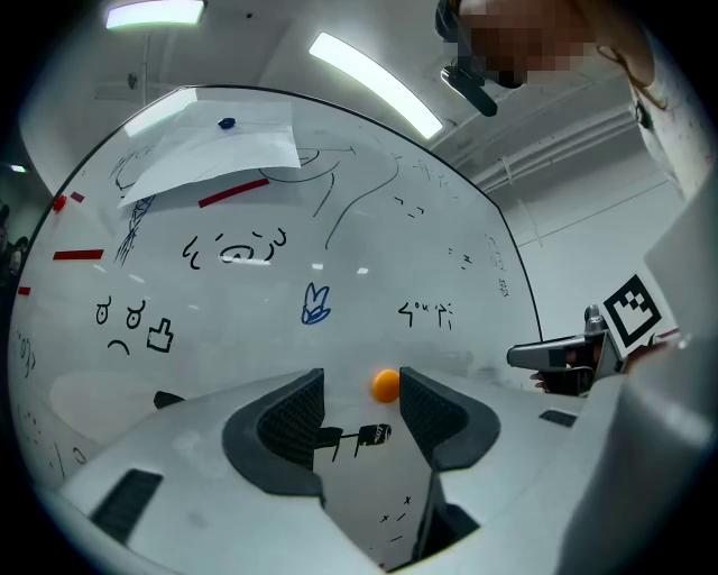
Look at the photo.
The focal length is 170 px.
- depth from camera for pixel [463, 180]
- 47.3 cm.
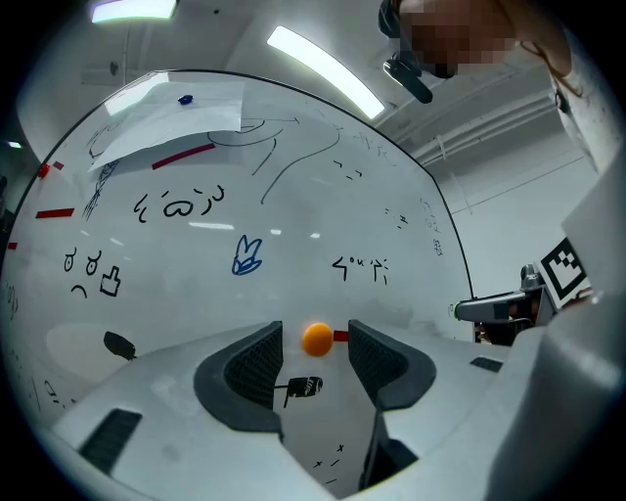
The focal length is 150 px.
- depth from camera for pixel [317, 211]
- 17.4 cm.
